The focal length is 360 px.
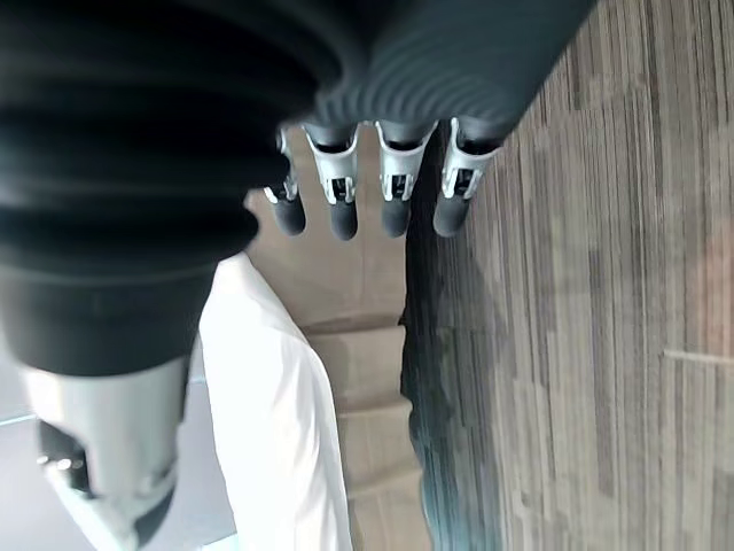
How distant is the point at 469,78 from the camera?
76 millimetres

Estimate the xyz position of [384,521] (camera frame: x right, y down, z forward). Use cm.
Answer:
(8.0, 51.9, 82.7)

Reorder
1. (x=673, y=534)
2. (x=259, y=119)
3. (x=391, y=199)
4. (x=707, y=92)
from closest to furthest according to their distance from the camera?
(x=259, y=119) → (x=391, y=199) → (x=707, y=92) → (x=673, y=534)

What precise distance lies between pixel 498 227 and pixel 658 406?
1.446 ft

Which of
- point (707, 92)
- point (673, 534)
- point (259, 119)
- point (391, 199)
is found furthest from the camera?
point (673, 534)

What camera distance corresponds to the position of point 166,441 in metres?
0.081

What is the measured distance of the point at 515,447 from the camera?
0.861 m

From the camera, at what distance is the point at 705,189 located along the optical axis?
0.508 m

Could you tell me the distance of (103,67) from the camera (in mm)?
46

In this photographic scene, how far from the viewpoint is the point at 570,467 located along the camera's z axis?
0.748m

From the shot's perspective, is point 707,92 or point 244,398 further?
point 244,398

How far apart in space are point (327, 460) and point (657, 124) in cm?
79.8

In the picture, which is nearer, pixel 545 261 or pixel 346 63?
pixel 346 63

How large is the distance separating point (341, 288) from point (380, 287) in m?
0.095

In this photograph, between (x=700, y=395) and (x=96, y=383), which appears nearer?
(x=96, y=383)

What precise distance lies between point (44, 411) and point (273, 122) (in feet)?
0.221

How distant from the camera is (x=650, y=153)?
0.559 meters

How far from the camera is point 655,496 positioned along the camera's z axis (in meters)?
0.616

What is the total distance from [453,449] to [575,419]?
16.52 inches

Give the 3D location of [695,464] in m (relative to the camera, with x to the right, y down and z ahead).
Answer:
(0.542, 0.268, 0.561)

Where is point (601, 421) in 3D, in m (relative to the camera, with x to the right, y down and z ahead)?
(0.472, 0.241, 0.681)

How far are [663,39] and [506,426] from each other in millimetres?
785

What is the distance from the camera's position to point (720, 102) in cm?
47.9
